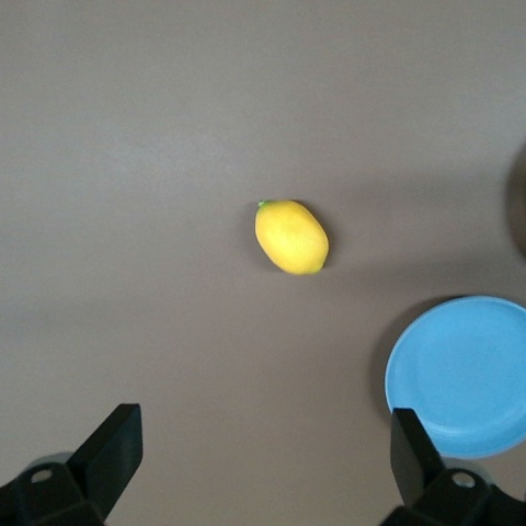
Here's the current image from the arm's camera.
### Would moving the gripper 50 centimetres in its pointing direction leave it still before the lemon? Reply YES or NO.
NO

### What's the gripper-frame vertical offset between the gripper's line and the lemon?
Up 6.6 centimetres

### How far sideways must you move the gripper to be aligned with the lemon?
Right 1.0 centimetres

